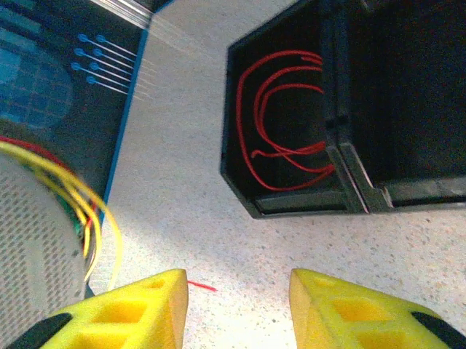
1. Say whether the black box at (298, 206) is left of the gripper. Write 1 for yes and 0 for no.
0
